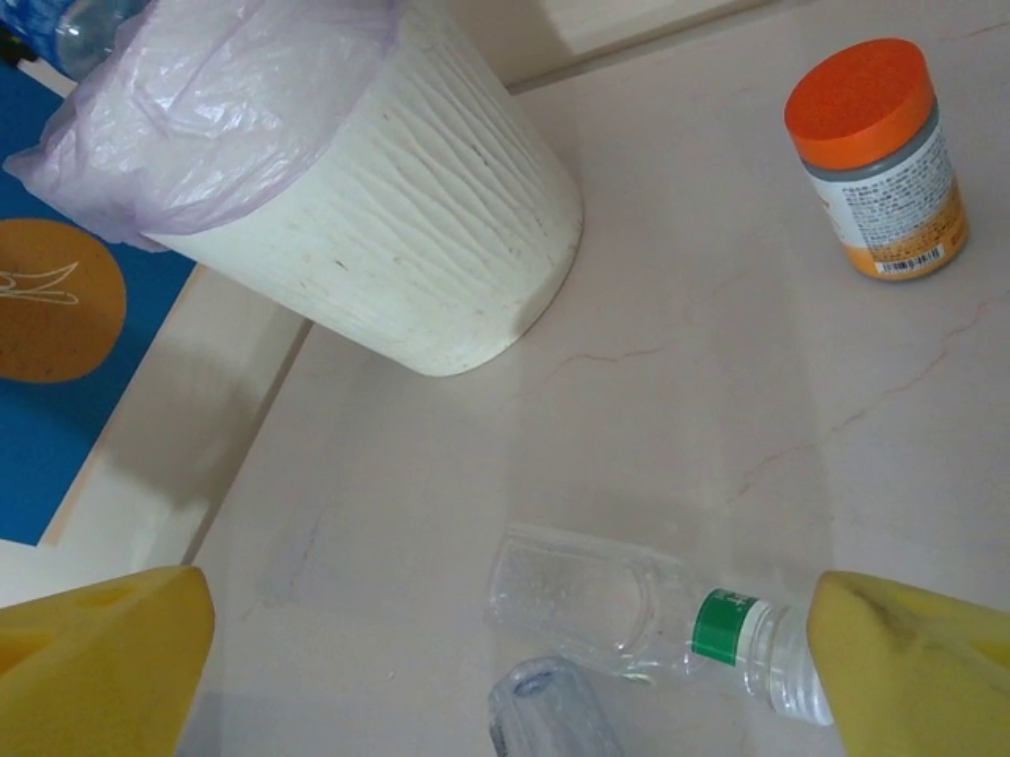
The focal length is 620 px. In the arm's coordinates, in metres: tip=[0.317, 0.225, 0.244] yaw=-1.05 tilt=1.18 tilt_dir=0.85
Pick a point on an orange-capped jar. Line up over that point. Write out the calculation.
Orange-capped jar: pixel (860, 114)
Going straight down, the gripper lands at: (870, 723)
Error right in the image: about 0.080 m
Error up in the image: about 0.196 m
Image right, in the arm's axes = (cos(yaw), sin(yaw)) = (cos(-1.05), sin(-1.05)) = (0.498, -0.867)
Image up, in the arm's axes = (-sin(yaw), cos(yaw)) = (0.867, 0.498)
Move = error right * image right + error up * image up = 0.080 * (0.498, -0.867) + 0.196 * (0.867, 0.498) = (0.210, 0.028) m
New position = tip + move = (0.317, 0.225) + (0.210, 0.028) = (0.527, 0.253) m
Length of the move = sqrt(0.210^2 + 0.028^2) = 0.212 m
Lined up before moving (within 0.02 m)? 0.212 >= 0.02, so no
